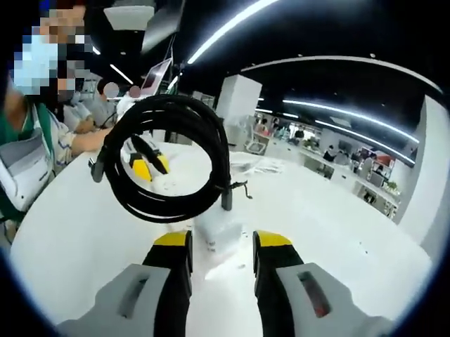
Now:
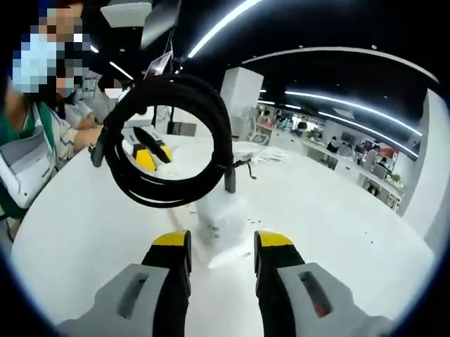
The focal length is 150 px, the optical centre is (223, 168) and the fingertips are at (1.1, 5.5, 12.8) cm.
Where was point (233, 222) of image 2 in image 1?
[228, 237]
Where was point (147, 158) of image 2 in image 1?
[143, 168]
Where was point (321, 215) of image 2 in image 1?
[316, 226]
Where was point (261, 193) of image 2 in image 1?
[258, 204]
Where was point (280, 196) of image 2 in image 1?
[276, 208]
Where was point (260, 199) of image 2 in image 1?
[256, 211]
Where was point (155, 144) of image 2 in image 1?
[152, 154]
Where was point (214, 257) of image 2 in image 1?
[211, 270]
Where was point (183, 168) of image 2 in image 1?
[181, 179]
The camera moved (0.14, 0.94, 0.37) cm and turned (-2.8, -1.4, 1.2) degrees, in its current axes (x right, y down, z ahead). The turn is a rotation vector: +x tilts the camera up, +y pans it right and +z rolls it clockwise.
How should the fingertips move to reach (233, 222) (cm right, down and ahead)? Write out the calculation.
Match in image 1: (228, 237)
Lens distortion: small
Without the rotation = (228, 237) rotated by (2.8, 1.4, -1.2) degrees = (233, 228)
Disparity in y = 228 - 222 = 6 px, too small to triangulate
Depth by eye ~ 12.8 cm
Right of the camera ~ 0.9 cm
Down from the camera ~ 4.9 cm
Offset = (right, down, depth) - fingertips = (0.9, 4.9, 12.8) - (1.1, 5.5, 12.8) = (-0.2, -0.6, 0.0) cm
Would closing now pinch that exact spot? yes
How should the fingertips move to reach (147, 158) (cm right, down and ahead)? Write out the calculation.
Match in image 1: (143, 168)
Lens distortion: small
Without the rotation = (143, 168) rotated by (2.8, 1.4, -1.2) degrees = (148, 162)
Disparity in y = 162 - 158 = 4 px, too small to triangulate
Depth by eye ~ 26.9 cm
Right of the camera ~ -15.0 cm
Down from the camera ~ -2.0 cm
Offset = (right, down, depth) - fingertips = (-15.0, -2.0, 26.9) - (1.1, 5.5, 12.8) = (-16.1, -7.5, 14.1) cm
Would closing now pinch that exact spot? no
